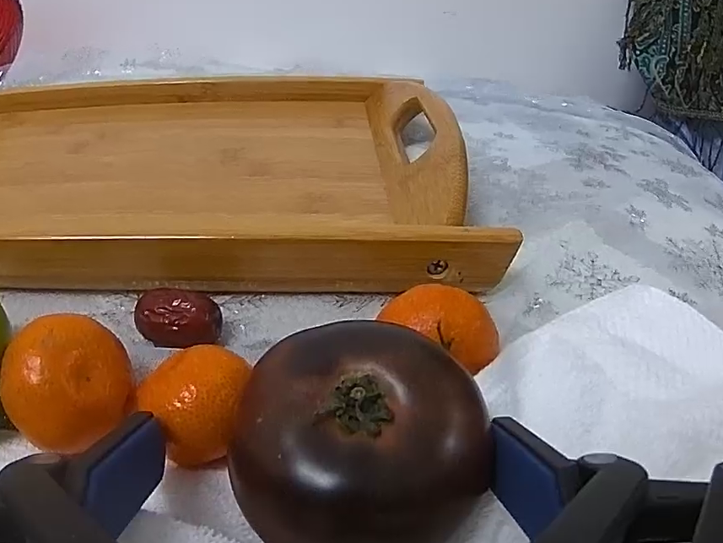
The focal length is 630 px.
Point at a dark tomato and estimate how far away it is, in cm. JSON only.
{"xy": [363, 448], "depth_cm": 12.9}
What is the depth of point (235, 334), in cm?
21.7
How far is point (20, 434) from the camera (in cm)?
17.2
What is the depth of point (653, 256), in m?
0.28
